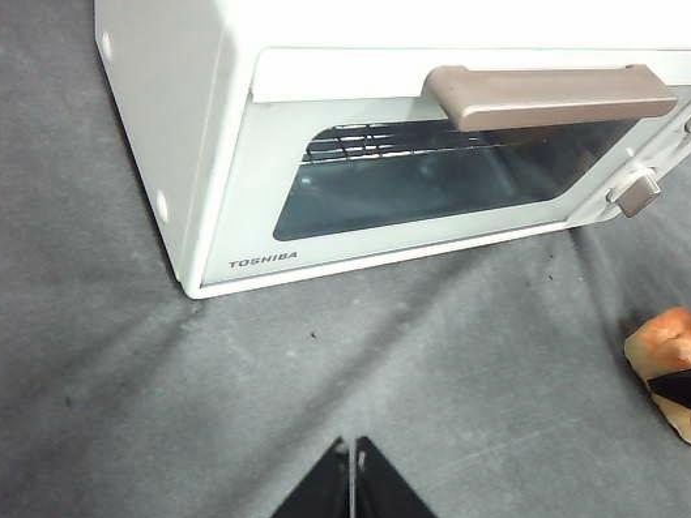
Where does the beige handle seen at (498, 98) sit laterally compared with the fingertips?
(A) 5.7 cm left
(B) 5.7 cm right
B
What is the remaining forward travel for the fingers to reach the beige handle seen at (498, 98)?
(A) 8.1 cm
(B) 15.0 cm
B
